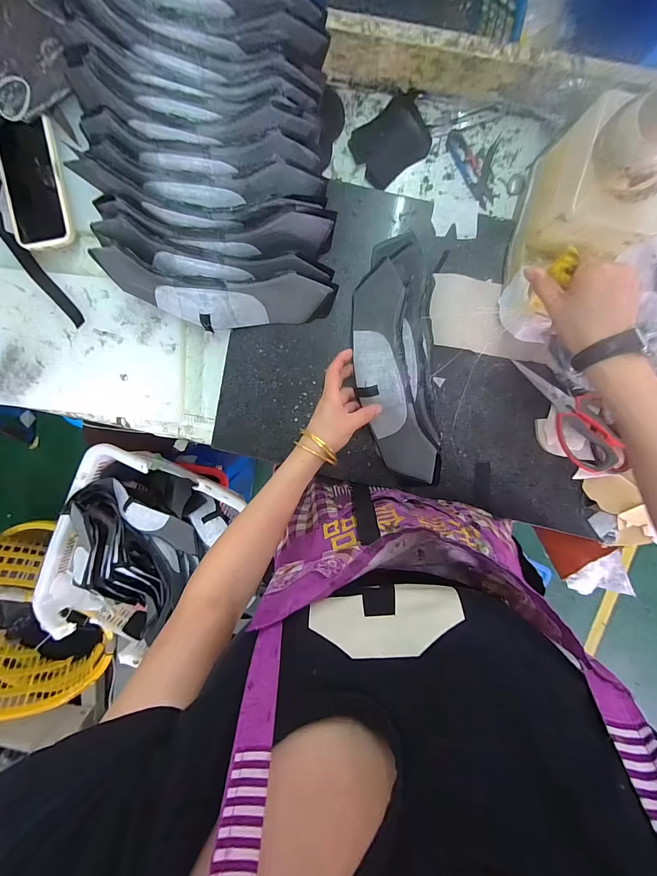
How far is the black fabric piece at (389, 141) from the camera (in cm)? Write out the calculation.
Edge pixels: (356, 164), (421, 114)
Real size ≈ 10.9 cm
Size in the image = √((421 − 356)² + (164 − 114)²) = 82 px
Focal length ≈ 350 px
Depth = focal length × real size / size in the image = 350 × 10.9 / 82 = 46.5 cm
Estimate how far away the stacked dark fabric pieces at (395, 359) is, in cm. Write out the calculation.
Edge pixels: (398, 235), (412, 481)
Real size ≈ 32.9 cm
Size in the image = √((412 − 398)² + (481 − 235)²) = 246 px
Depth = focal length × real size / size in the image = 350 × 32.9 / 246 = 46.8 cm
